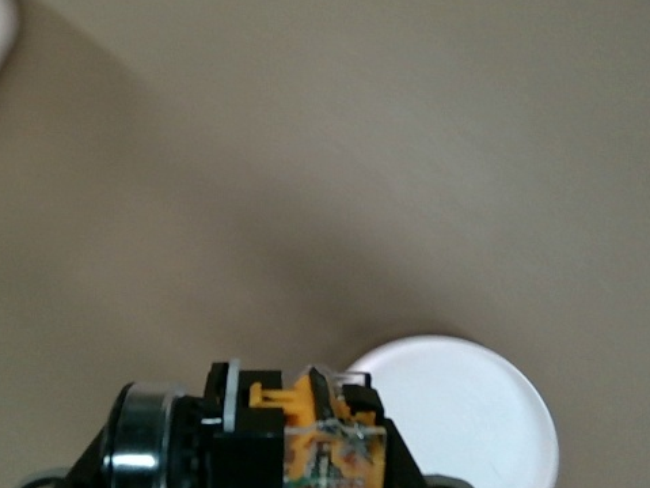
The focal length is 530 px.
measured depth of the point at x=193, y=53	44 cm
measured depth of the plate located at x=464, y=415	44 cm
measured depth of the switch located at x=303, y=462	12 cm
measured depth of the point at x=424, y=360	44 cm
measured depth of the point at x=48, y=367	48 cm
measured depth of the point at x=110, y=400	48 cm
